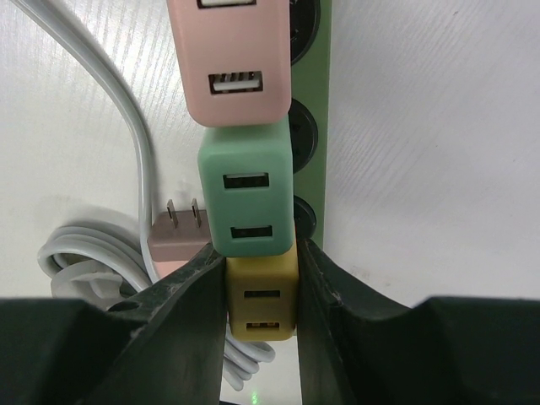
<question>Suppose the image were accidentally flipped horizontally. Would the green power strip then show up to the left or right of the pink plug located at (227,58)? Answer in JSON.</question>
<answer>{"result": "left"}</answer>
<question>Compared with the loose brown-pink plug located at (177,235), does the yellow plug located at (261,304) have more room between it and the photo's top edge? Answer in JSON.</question>
<answer>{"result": "yes"}</answer>
<question>After rotating the image 360 degrees, is the loose brown-pink plug located at (177,235) on the left or right of the yellow plug located at (261,304)? Answer in JSON.</question>
<answer>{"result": "left"}</answer>
<question>Facing the camera, which way do I nudge the loose brown-pink plug located at (177,235) so it gets nearer the green power strip, my left or right? Answer in JSON.</question>
<answer>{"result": "left"}</answer>
